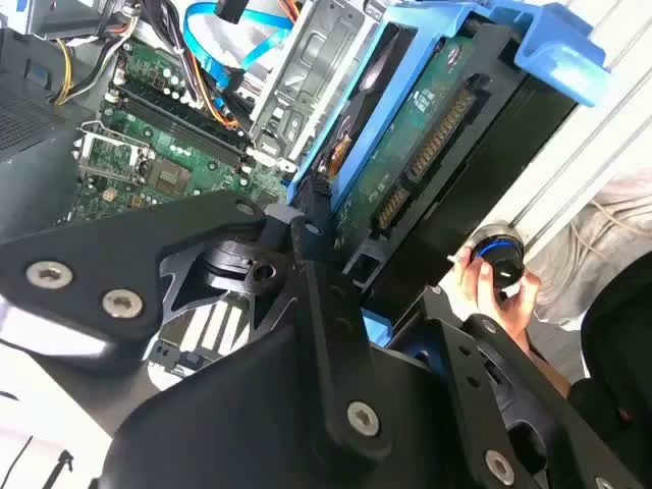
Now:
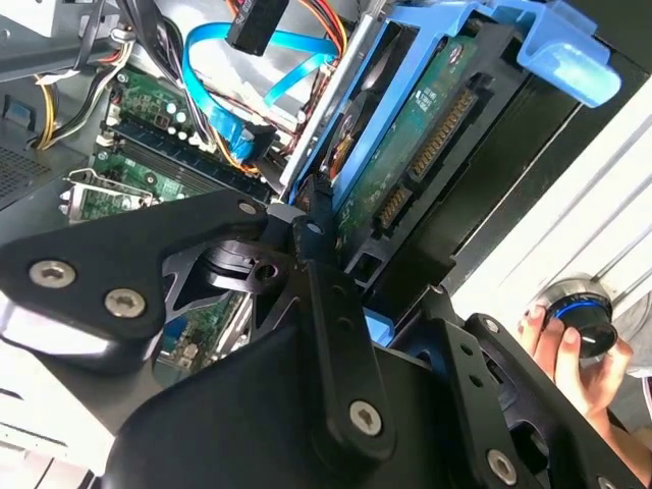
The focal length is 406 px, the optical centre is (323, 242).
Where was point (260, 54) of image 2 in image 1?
[234, 23]
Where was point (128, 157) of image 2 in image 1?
[130, 113]
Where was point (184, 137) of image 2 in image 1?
[177, 96]
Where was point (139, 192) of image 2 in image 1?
[138, 142]
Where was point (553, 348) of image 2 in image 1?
[474, 279]
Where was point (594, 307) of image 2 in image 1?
[508, 246]
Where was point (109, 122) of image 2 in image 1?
[116, 82]
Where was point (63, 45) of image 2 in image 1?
[88, 16]
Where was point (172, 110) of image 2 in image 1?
[167, 74]
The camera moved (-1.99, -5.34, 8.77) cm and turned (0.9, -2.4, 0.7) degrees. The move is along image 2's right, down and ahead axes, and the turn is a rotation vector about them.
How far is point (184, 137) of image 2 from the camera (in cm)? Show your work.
Match in image 1: (177, 96)
Lens distortion: small
Corrected for the turn = (177, 96) rotated by (-0.9, 2.4, -0.7) degrees = (195, 107)
Shift in y = 107 - 137 = -30 px
Pixels from centre = 107 - 242 = -135 px
Depth = (focal length · move down - pixels from centre · move ahead) / shift = (406 · (-5.34) - (-135) · 8.77) / (-30) = (-2168.04 - (-1183.95)) / (-30) = -984.09 / (-30) = 32.8 cm
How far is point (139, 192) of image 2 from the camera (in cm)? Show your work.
Match in image 1: (138, 142)
Lens distortion: small
Corrected for the turn = (138, 142) rotated by (-0.9, 2.4, -0.7) degrees = (158, 153)
Shift in y = 153 - 192 = -39 px
Pixels from centre = 153 - 242 = -89 px
Depth = (focal length · move down - pixels from centre · move ahead) / shift = (406 · (-5.34) - (-89) · 8.77) / (-39) = (-2168.04 - (-780.53)) / (-39) = -1387.51 / (-39) = 35.6 cm
